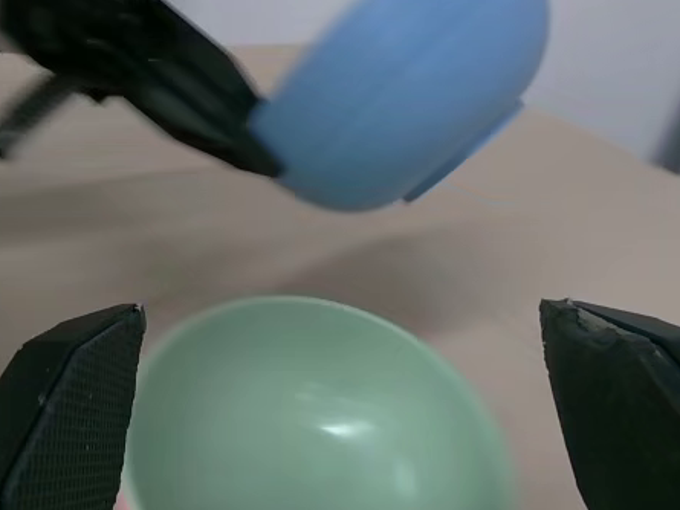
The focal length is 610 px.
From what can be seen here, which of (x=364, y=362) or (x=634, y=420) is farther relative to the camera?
(x=364, y=362)

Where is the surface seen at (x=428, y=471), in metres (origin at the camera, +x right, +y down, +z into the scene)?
(0.035, 0.086, 0.244)

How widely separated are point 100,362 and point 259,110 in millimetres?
155

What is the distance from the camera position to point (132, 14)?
0.683 ft

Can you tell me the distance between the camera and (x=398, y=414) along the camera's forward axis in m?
0.262

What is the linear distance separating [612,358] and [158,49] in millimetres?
190

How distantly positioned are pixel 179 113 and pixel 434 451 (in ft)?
0.543

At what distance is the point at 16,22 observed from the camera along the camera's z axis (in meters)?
0.203

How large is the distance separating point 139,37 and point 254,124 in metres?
0.052

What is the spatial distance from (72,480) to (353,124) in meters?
0.157

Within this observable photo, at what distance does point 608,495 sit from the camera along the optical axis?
0.082 m

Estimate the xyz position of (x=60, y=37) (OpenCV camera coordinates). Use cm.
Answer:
(-9.9, -7.8, 20.5)

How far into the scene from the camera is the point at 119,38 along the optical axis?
0.209 m

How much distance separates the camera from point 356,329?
0.262 m

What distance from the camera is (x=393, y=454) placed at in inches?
10.10

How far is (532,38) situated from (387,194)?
7.5 centimetres

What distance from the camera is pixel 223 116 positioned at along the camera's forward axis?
22.0 cm

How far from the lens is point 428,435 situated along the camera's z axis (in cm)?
25.1

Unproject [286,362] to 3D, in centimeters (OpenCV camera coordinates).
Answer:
(-2.4, 4.7, 26.1)

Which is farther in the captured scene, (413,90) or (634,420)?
(413,90)

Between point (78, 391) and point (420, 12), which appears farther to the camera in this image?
point (420, 12)

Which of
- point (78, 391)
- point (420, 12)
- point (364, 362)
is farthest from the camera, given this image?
point (364, 362)

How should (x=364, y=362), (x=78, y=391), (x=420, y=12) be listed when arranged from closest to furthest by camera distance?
(x=78, y=391)
(x=420, y=12)
(x=364, y=362)
